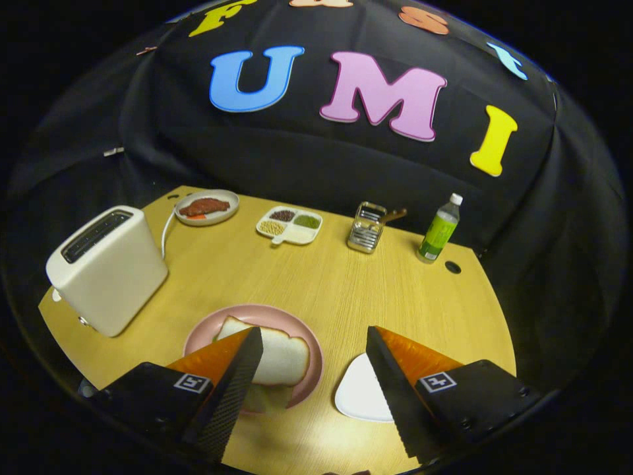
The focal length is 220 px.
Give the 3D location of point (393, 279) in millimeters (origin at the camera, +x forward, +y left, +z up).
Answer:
(451, -172, -106)

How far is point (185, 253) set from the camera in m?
0.433

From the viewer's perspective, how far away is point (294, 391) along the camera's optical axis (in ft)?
0.708

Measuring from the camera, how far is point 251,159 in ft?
2.231

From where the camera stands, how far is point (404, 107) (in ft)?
1.572

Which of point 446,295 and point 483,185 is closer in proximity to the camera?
point 446,295

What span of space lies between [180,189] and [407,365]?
0.951 metres

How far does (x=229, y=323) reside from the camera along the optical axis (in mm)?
279

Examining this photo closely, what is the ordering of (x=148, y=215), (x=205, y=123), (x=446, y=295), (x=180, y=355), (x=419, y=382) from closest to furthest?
(x=419, y=382), (x=180, y=355), (x=446, y=295), (x=148, y=215), (x=205, y=123)

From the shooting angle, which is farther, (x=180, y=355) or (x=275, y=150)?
(x=275, y=150)

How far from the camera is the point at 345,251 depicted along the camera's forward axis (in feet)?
1.697

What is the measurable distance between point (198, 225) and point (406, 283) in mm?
553

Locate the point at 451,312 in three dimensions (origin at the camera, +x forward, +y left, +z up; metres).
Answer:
(0.375, -0.292, -0.182)

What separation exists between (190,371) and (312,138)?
26.69 inches

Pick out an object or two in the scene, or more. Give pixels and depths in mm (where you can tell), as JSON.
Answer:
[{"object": "small white tray", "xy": [359, 396], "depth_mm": 218}, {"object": "green bottle", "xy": [438, 231], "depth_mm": 464}, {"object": "pink plate", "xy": [201, 330], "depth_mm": 261}, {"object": "cream toaster", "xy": [105, 267]}, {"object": "metal rack", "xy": [367, 227], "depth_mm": 518}]

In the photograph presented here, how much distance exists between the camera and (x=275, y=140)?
62.1 centimetres

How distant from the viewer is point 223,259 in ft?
1.434

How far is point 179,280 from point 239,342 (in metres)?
0.337
